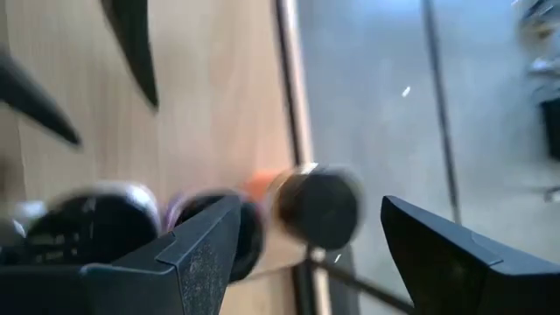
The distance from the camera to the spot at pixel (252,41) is 25.6 centimetres.
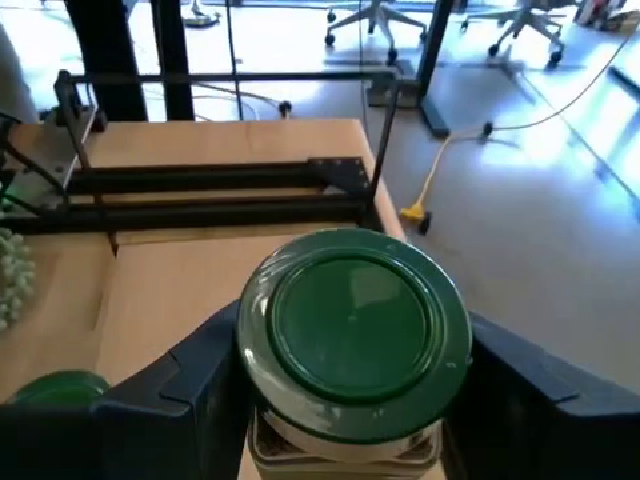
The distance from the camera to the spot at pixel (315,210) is 41.0 centimetres.
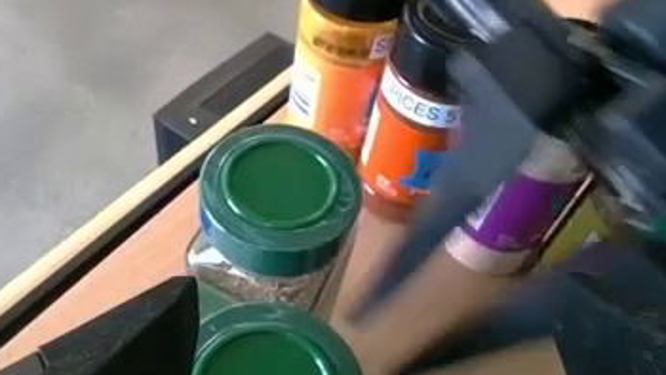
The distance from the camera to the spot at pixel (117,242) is 30.2 centimetres.
